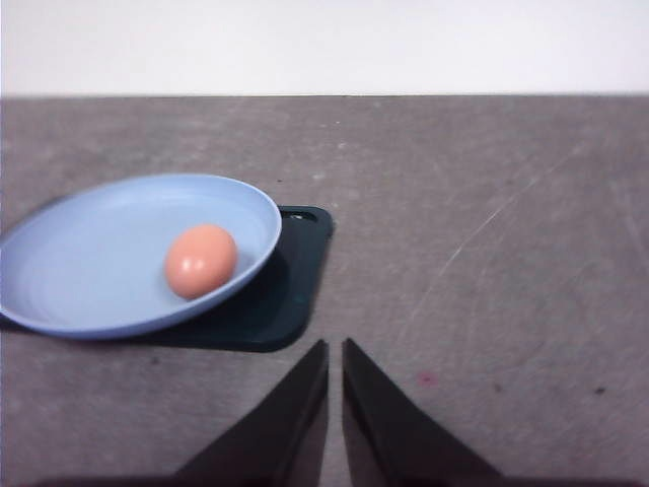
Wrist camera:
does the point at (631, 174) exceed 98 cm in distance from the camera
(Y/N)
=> N
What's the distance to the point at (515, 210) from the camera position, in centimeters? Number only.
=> 40.2
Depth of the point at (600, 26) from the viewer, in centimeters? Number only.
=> 61.6
